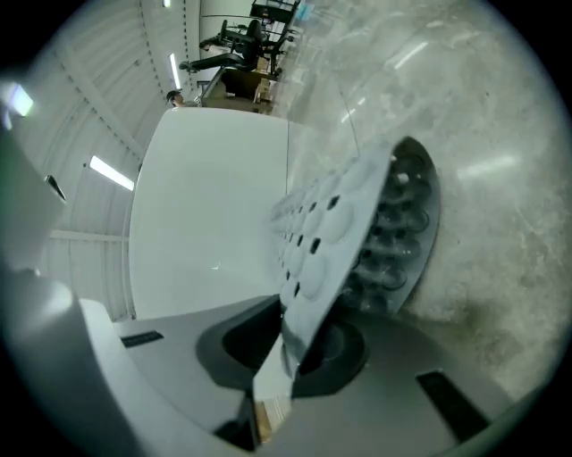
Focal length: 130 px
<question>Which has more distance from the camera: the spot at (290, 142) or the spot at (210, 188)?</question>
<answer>The spot at (290, 142).</answer>
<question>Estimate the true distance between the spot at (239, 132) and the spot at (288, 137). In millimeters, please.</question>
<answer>Around 210 millimetres.</answer>
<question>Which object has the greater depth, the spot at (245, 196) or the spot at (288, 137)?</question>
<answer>The spot at (288, 137).</answer>
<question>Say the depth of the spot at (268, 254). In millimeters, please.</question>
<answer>Around 472 millimetres.</answer>
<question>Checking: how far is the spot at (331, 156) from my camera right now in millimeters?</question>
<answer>Around 238 millimetres.</answer>
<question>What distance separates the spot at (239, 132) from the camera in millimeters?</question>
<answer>Around 461 millimetres.</answer>
